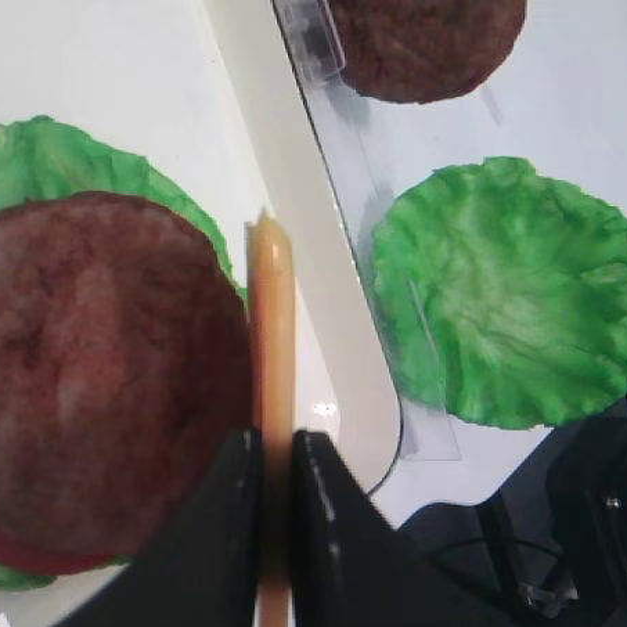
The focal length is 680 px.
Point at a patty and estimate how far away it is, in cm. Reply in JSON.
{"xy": [90, 373], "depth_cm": 16.1}
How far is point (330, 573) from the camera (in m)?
0.074
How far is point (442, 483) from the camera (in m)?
0.326
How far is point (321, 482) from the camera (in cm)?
9.6
